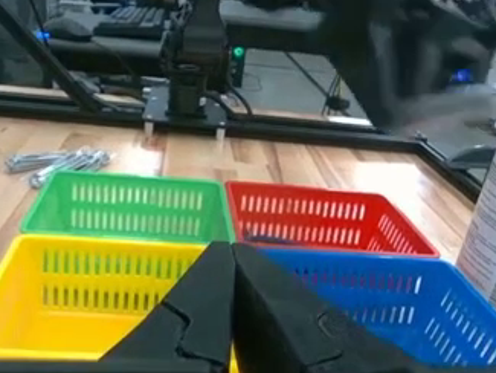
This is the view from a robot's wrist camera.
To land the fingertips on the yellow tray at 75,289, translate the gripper 91 millimetres to the left, 138 millimetres down and 197 millimetres forward.
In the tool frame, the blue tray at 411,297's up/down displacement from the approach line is 152 millimetres down.
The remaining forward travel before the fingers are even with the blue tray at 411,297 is 209 millimetres.
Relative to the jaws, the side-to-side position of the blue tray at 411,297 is 149 millimetres to the right.
